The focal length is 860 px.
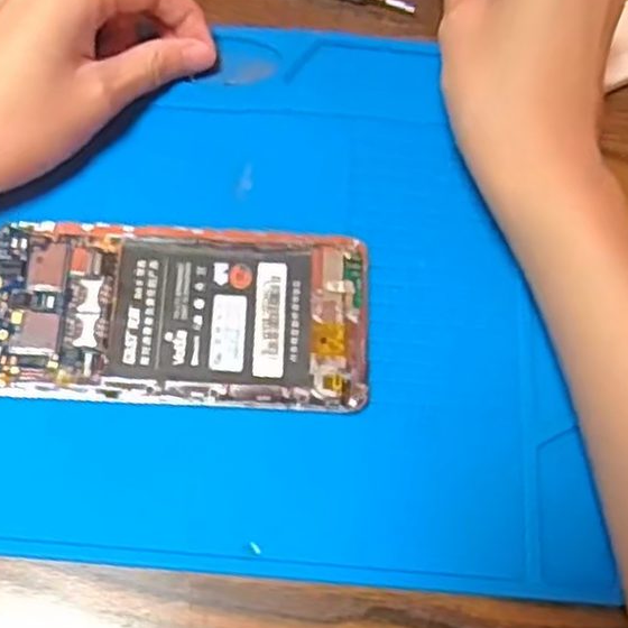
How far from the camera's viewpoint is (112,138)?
13.62 inches

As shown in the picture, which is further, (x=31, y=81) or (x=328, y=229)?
(x=328, y=229)

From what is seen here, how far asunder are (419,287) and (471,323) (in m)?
0.024

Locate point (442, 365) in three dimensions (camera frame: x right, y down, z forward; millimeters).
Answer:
(47, 19, 325)

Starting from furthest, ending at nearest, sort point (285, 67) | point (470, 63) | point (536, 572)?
1. point (285, 67)
2. point (470, 63)
3. point (536, 572)

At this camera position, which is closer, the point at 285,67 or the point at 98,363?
the point at 98,363

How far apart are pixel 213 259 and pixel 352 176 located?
0.067 m

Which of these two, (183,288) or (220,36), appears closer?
(183,288)

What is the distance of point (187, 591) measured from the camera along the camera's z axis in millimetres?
283

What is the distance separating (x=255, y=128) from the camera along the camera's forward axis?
355mm

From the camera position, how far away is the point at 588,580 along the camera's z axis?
0.292 m

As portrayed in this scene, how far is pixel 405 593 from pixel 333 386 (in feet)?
0.250

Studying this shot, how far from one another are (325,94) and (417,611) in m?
0.208

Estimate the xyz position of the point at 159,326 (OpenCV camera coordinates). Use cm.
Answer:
(-5.7, 0.5, 31.4)

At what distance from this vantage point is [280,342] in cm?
31.7

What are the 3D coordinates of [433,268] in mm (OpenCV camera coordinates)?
(45, -17, 339)

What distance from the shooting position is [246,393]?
0.305m

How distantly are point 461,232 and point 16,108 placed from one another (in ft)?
0.569

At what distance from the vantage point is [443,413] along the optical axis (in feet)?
1.047

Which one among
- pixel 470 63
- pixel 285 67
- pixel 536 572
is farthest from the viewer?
pixel 285 67

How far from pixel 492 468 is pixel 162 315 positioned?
132 millimetres

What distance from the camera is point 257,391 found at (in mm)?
306

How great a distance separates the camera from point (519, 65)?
318 mm
